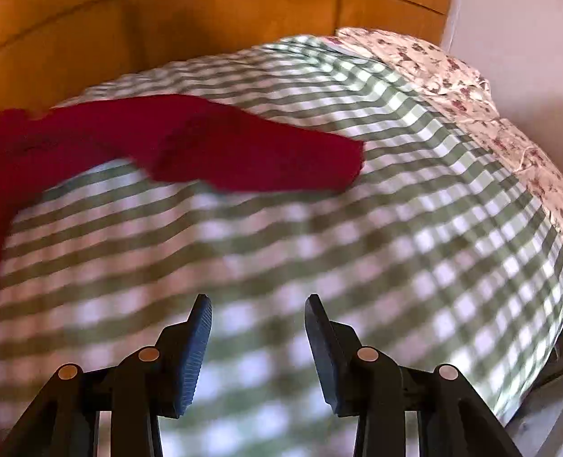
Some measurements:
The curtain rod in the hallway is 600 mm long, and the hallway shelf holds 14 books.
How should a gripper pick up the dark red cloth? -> Pinch a raised fold and lift gently.
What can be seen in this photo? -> There is a green and white checked cloth, a dark red cloth, a floral-patterned fabric, some wood behind them and the black gripper fingers.
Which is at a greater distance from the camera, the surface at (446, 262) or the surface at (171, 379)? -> The surface at (446, 262).
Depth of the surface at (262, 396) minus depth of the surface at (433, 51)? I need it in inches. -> Around -13.0 inches.
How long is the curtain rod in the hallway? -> 600 mm
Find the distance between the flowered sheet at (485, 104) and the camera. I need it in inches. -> Around 18.9 inches.
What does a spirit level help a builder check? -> It shows whether a surface is perfectly horizontal or vertical.
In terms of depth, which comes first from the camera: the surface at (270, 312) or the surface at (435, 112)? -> The surface at (270, 312).
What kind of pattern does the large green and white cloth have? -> It has a checked pattern of green and white.
